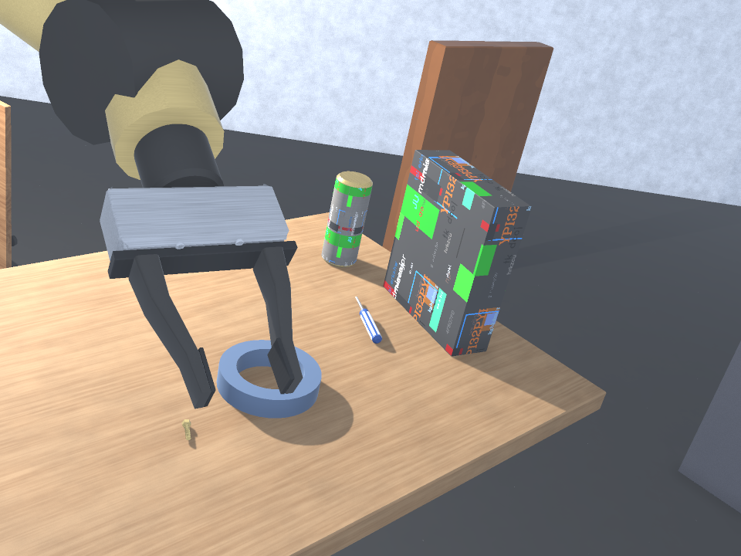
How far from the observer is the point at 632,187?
4.546 meters

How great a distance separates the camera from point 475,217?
3.205ft

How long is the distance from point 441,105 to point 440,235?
5.390 ft

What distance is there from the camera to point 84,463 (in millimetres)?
749

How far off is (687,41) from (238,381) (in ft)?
13.059

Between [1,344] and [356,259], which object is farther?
[356,259]

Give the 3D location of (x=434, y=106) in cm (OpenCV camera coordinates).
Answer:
(20.2, -54.2, 258.3)

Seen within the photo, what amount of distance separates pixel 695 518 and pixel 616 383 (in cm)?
60.2

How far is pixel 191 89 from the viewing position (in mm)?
482

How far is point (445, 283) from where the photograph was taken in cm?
104.0

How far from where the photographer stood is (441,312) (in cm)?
105.3

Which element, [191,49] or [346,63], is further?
[346,63]

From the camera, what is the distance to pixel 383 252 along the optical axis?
1.276 meters

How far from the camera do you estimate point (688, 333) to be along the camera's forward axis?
309.9cm

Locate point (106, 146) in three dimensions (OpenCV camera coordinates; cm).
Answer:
(-116.0, -57.9, 358.5)

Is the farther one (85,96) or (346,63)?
(346,63)

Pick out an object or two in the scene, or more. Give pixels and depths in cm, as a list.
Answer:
- can (346, 218): 116.0 cm

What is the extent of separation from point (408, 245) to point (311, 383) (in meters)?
0.294
